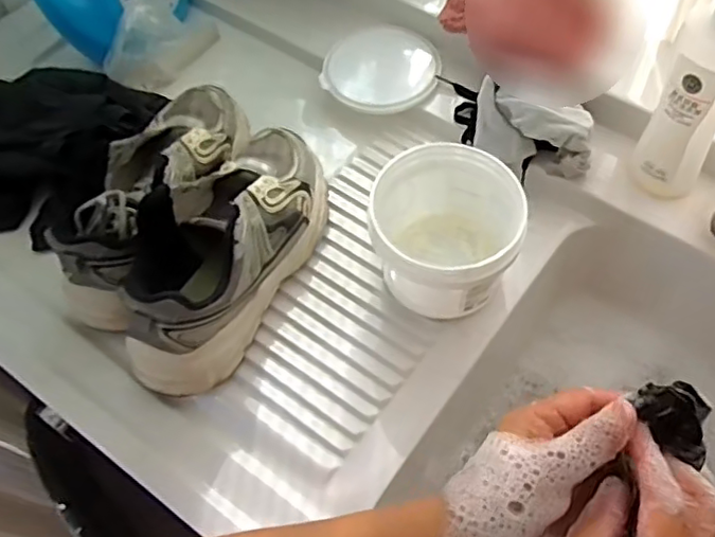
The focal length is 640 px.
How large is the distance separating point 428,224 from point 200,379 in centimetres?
24.3

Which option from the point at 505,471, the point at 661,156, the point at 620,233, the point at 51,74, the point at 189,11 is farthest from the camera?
the point at 189,11

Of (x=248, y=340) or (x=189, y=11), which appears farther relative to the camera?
(x=189, y=11)

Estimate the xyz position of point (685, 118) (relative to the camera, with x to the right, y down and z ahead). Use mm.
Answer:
(269, -123, 497)

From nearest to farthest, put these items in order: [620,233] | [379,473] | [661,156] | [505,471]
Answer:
1. [505,471]
2. [379,473]
3. [661,156]
4. [620,233]

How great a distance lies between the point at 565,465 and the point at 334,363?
0.883ft

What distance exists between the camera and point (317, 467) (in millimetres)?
496

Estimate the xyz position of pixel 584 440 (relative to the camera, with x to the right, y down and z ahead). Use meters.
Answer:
(0.114, 0.087, 0.305)

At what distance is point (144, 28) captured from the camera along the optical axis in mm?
711

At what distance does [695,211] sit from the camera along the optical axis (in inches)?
22.61

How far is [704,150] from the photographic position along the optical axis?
52.8 cm

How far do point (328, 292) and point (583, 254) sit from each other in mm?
262

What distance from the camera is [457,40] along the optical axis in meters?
0.678

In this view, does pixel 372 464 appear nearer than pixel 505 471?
No

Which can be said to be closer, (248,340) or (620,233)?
(248,340)

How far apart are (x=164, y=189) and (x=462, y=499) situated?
0.341 metres

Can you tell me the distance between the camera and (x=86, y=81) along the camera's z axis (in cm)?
72.4

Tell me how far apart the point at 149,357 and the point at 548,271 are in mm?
358

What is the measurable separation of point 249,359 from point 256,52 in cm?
52.3

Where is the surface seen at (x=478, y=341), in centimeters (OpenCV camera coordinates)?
(10.7, 6.5, 54.6)

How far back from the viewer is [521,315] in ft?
1.905

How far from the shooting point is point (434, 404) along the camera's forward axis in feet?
1.701

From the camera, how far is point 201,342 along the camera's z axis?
0.502 meters
